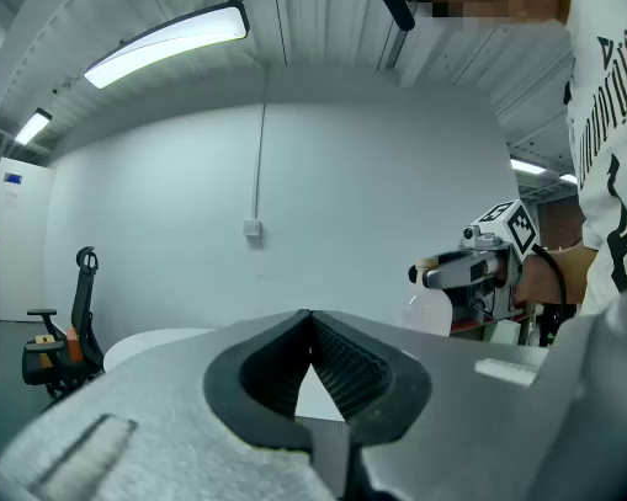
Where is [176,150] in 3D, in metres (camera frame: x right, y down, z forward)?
(-0.977, -0.684, 1.008)

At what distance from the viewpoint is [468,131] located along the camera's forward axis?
3.293 feet

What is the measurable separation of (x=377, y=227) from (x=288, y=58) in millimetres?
1392

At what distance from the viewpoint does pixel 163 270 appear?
101.6 centimetres

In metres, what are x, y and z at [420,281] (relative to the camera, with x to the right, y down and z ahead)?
(0.148, 0.046, 0.242)

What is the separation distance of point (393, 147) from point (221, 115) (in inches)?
47.32

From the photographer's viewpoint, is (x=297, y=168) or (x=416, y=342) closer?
(x=416, y=342)

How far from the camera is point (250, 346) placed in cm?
7.2

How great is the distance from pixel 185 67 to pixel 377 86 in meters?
1.531

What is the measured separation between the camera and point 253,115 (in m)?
1.002

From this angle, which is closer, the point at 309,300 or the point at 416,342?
the point at 416,342

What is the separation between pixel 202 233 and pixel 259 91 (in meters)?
1.069

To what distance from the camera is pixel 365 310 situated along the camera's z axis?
40.05 inches

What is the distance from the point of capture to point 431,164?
1008mm

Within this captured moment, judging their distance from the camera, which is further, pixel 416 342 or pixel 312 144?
pixel 312 144

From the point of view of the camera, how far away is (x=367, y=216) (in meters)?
1.011

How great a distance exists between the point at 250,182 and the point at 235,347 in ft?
3.571

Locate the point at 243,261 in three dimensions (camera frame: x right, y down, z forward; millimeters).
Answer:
(-394, 69, 1012)

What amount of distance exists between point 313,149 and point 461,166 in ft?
3.367

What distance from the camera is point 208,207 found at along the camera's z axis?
1.010 m

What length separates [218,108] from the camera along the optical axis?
100.2 centimetres
